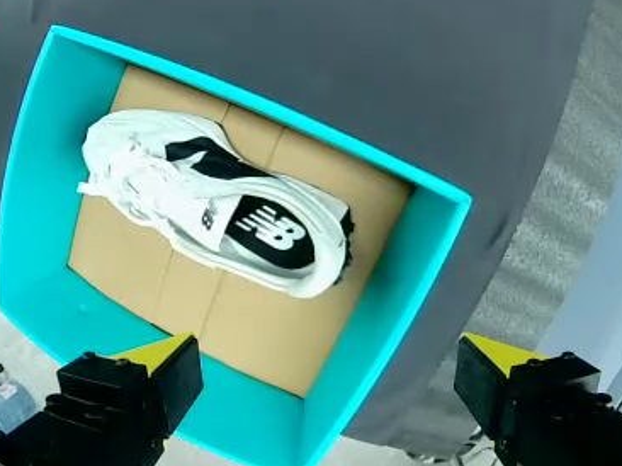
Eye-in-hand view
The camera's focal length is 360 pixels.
* **the white sneaker at pixel (169, 169) vs the shoebox at pixel (89, 281) closest:** The white sneaker
* **the white sneaker at pixel (169, 169) real width:** 0.092 meters
* **point-to-point distance the shoebox at pixel (89, 281)–the white sneaker at pixel (169, 169):** 0.252 meters
